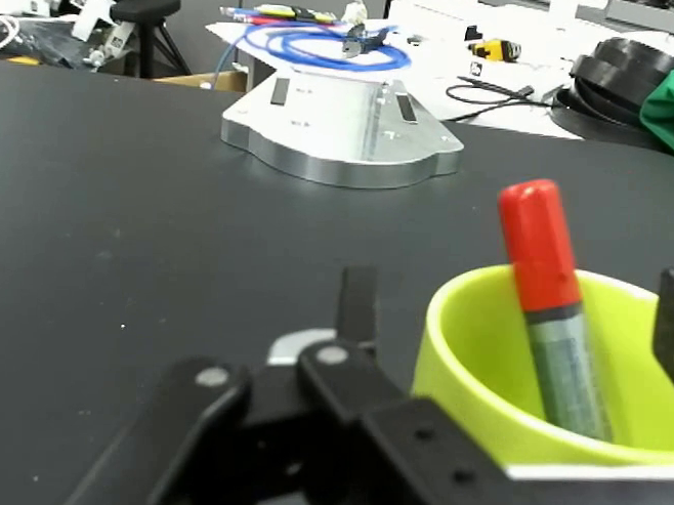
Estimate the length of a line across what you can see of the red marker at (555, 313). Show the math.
Physical span ≈ 1.5 cm
Edges: (526, 319), (580, 308)
Apparent span = √((580 - 526)² + (319 - 308)²) = 55 px
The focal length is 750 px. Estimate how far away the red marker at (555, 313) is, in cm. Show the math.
Depth = focal length · physical span / apparent span = 750 · 1.5 / 55 = 20.5 cm
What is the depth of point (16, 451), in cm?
25.8
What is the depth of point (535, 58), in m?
1.098
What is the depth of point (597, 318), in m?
0.224
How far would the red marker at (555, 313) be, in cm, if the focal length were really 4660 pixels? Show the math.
Depth = focal length · physical span / apparent span = 4660 · 1.5 / 55 = 127.1 cm
